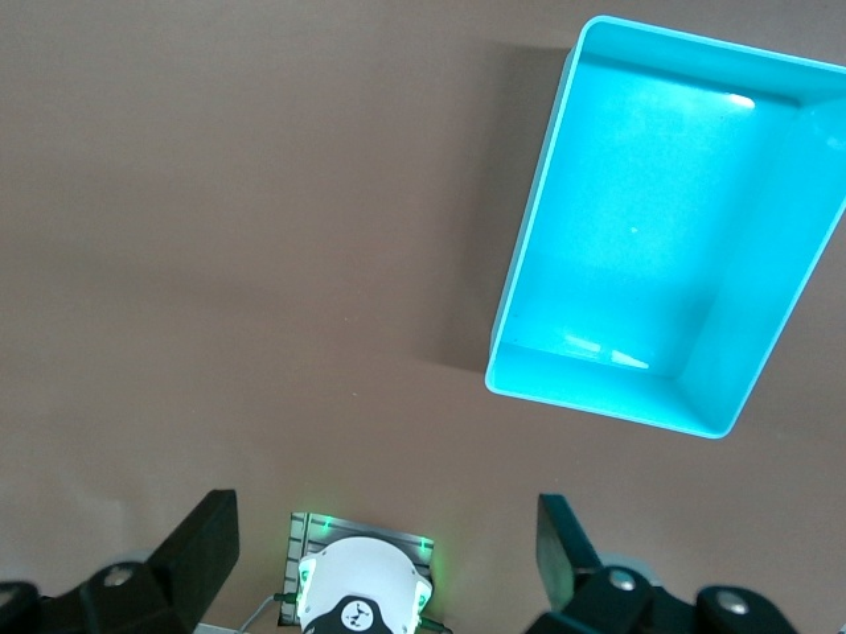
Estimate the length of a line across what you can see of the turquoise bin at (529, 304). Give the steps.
Real span ~ 24.1 cm
Edges: (529, 200), (816, 262)
Span in pixels = sqrt((816 - 529)**2 + (262 - 200)**2) = 294 px
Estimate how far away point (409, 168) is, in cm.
51.4
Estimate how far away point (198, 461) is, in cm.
67.5
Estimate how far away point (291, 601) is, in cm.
74.4
